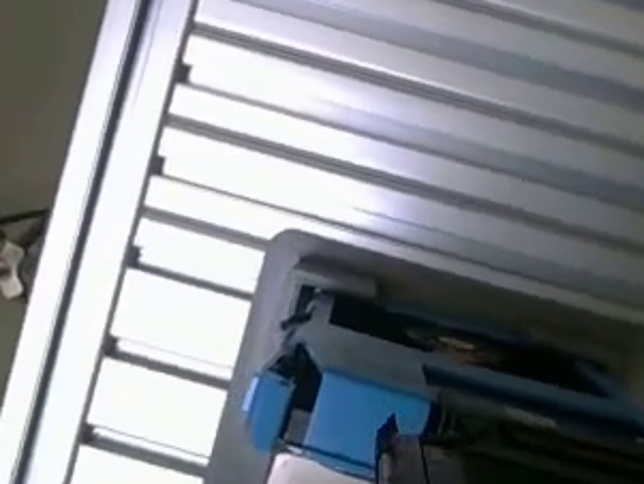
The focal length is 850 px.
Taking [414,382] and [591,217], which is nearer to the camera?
[414,382]

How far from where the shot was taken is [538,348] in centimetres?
31.9

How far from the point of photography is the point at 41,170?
3.882 ft

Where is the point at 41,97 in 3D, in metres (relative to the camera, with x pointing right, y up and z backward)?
(-0.387, 0.200, -1.178)

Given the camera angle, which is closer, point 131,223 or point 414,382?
point 414,382

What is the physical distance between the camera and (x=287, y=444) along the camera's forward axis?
20.2 cm

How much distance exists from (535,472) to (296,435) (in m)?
0.058

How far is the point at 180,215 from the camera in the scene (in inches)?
14.09

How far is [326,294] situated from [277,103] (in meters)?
0.092

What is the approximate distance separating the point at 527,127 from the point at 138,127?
162mm

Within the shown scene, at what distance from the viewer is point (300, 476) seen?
338mm

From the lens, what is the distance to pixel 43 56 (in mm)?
1175

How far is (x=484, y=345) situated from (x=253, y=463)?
11.2 cm

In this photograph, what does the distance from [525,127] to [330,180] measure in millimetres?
83

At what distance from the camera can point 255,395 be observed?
19.9 cm

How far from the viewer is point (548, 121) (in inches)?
13.61

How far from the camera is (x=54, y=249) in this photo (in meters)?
0.360

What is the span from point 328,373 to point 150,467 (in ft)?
0.620

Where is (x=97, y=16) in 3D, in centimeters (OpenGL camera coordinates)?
(-31.0, 31.2, -116.9)

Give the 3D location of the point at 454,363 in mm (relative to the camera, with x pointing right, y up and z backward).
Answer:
(37, -34, -237)
